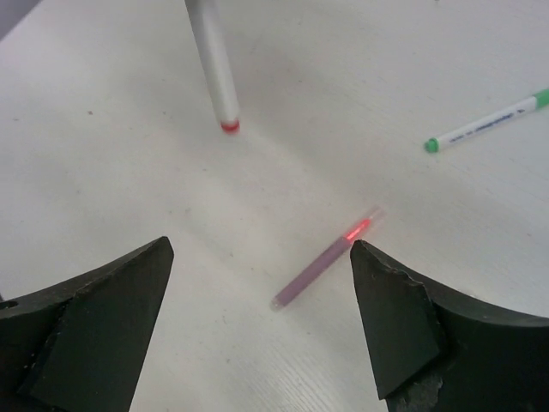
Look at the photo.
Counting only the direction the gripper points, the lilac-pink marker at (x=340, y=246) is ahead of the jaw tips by 0.07 meters.
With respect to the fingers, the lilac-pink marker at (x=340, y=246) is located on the right.
